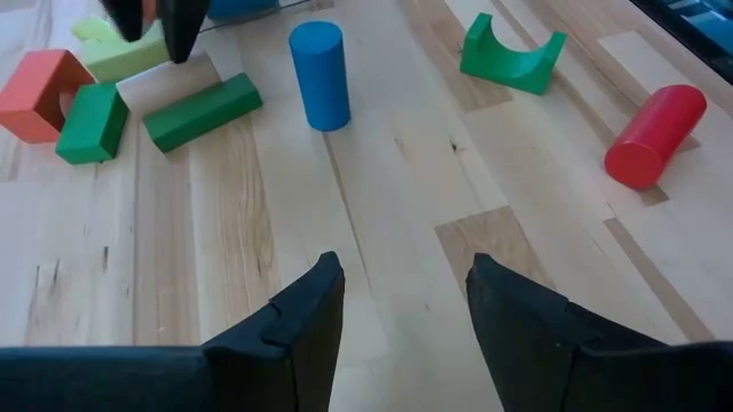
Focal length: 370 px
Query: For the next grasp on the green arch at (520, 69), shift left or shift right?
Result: right
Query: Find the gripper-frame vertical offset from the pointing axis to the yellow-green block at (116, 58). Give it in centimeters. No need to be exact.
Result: 7 cm up
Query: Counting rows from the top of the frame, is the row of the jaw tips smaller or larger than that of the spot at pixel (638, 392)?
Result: smaller
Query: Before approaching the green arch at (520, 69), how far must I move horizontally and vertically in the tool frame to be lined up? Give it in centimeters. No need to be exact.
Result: 9 cm to the right, 6 cm up
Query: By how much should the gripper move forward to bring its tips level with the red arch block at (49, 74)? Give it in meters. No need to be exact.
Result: 0.16 m
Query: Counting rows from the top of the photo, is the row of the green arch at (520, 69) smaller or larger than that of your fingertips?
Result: smaller
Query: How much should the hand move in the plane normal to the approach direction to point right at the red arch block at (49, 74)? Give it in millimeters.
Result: 224 mm to the left, 56 mm up
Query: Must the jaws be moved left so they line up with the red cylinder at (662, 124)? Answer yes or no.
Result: no
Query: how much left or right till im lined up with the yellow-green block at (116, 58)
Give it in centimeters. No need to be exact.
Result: 19 cm to the left
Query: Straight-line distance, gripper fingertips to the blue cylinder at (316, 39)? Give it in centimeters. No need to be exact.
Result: 15 cm
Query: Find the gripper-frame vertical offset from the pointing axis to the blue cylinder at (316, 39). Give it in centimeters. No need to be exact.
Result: 7 cm up
